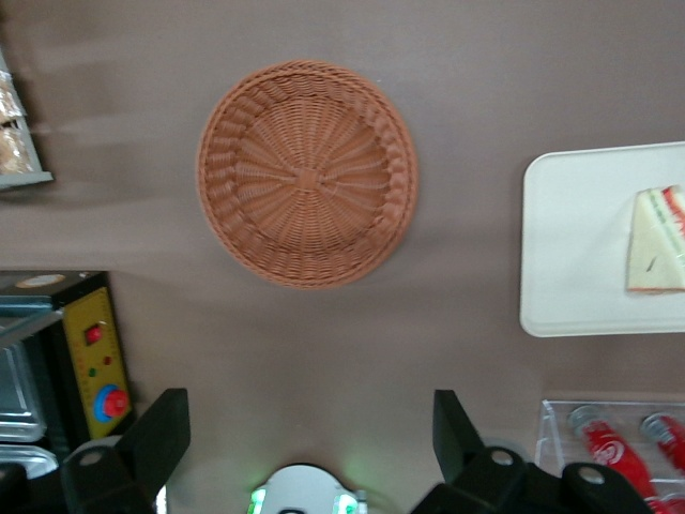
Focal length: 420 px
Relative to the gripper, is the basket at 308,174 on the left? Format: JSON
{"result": true}
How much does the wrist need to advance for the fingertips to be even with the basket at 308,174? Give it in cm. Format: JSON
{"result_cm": 43.6}
